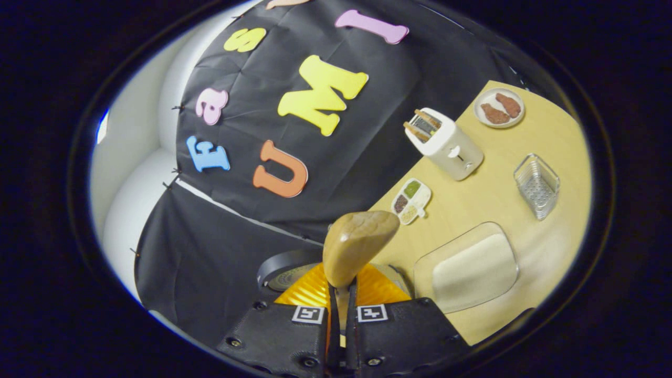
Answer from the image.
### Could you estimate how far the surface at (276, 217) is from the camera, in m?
1.046 m

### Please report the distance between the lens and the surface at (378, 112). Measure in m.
0.622 m

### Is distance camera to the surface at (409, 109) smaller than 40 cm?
no

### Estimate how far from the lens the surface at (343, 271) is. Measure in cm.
9.0 cm

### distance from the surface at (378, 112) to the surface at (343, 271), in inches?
27.8 in

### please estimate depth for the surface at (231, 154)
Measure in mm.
806 mm

